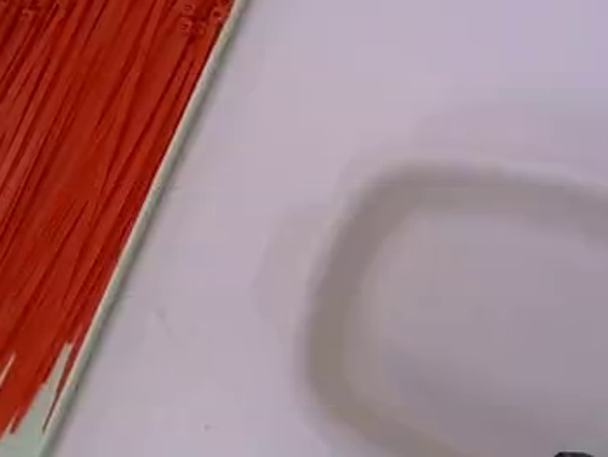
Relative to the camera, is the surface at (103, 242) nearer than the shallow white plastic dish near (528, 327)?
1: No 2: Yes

1

